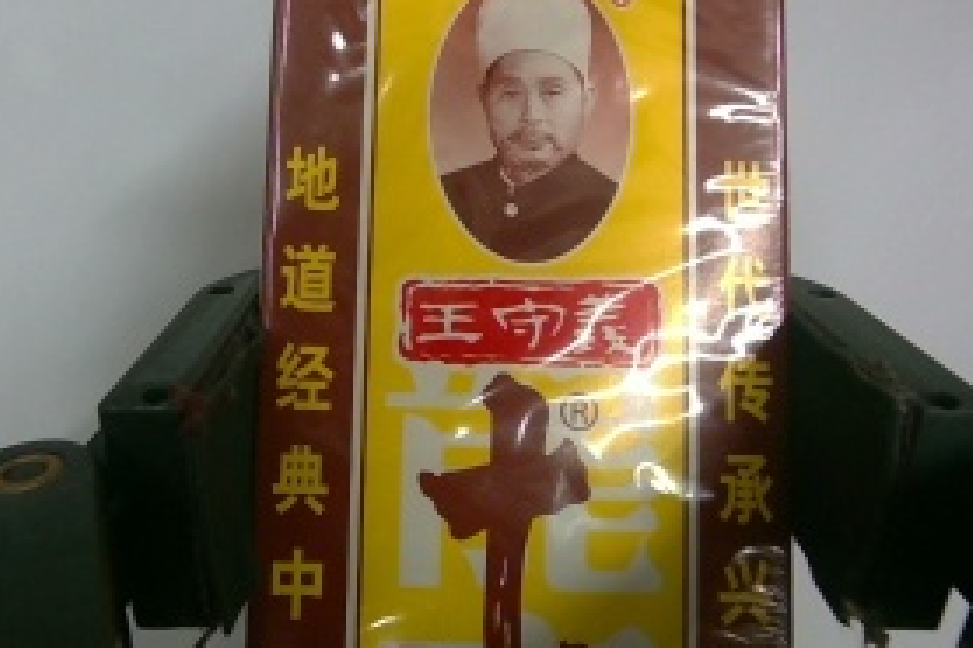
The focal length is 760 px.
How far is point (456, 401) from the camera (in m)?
0.078
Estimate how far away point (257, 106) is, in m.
0.157
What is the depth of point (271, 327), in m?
0.079
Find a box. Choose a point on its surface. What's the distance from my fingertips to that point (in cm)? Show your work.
Where the fingertips would meet: at (506, 348), depth ≈ 11.4 cm
Box: at (523, 313), depth ≈ 7.9 cm
Forward = object depth - fingertip depth = 7.9 - 11.4 = -3.5 cm
Right of the fingertips ≈ -0.1 cm
Down from the fingertips ≈ -0.6 cm
Total distance = sqrt(forward^2 + right^2 + down^2) = sqrt((-3.5)^2 + (-0.1)^2 + (-0.6)^2) = 3.6 cm
